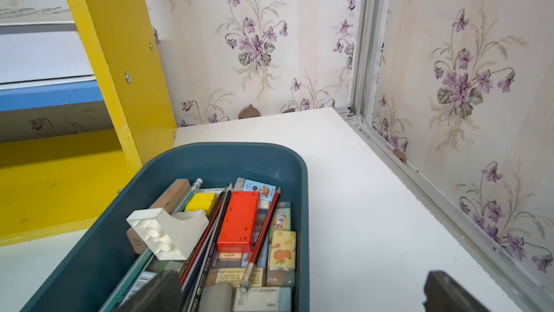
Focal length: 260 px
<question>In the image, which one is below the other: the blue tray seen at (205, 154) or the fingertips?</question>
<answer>the fingertips</answer>
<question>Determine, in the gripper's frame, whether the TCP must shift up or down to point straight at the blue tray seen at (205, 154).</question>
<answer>down</answer>
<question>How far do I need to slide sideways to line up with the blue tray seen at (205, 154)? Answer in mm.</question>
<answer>105 mm to the left</answer>
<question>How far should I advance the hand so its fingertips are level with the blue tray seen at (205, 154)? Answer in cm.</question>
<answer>18.9 cm</answer>
